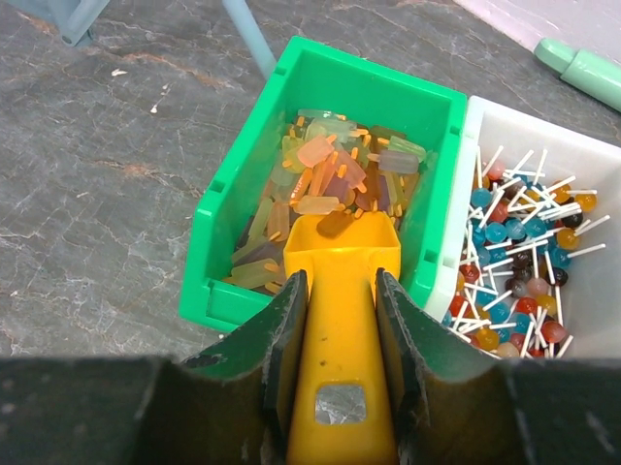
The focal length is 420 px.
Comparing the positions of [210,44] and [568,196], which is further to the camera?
[210,44]

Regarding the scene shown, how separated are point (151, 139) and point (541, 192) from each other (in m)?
0.282

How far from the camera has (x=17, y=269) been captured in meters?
0.265

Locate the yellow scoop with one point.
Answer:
(342, 247)

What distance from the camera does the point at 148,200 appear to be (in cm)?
29.5

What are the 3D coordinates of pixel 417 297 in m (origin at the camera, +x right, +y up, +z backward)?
(0.053, -0.032, -0.202)

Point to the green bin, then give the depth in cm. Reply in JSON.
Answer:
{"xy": [231, 194], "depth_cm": 22.1}

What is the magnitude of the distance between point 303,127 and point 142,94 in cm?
13.7

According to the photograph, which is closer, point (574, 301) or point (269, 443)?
point (269, 443)

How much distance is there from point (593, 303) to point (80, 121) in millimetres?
369

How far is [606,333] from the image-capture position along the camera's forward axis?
222 millimetres

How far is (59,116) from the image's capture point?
1.046ft

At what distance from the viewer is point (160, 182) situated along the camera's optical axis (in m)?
0.302

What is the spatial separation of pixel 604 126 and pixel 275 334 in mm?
425

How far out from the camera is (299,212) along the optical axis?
0.912ft

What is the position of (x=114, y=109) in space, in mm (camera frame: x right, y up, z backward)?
(-145, 92, -327)

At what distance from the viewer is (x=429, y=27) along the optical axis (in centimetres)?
41.3

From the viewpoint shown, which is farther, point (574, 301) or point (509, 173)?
point (509, 173)

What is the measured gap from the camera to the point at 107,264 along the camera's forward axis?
0.271 meters
